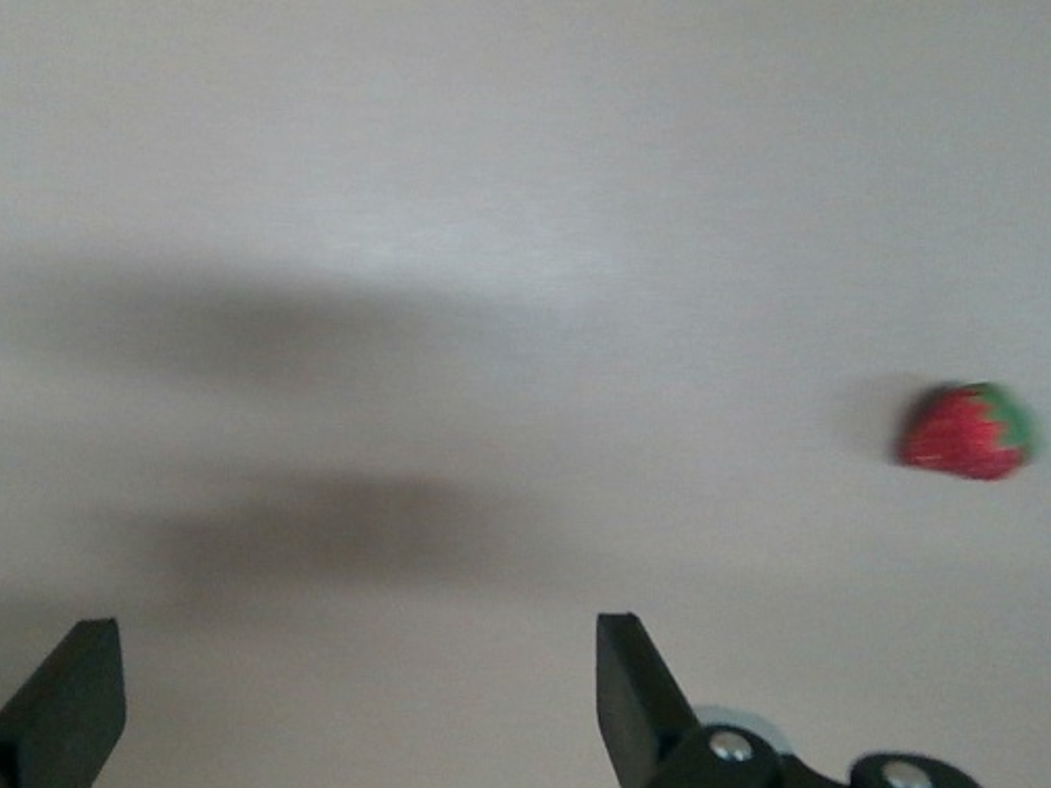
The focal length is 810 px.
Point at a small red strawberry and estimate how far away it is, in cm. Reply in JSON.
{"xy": [972, 432], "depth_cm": 25.6}
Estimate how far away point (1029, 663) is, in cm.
28.5
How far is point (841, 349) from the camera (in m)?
0.28
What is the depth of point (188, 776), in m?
0.28
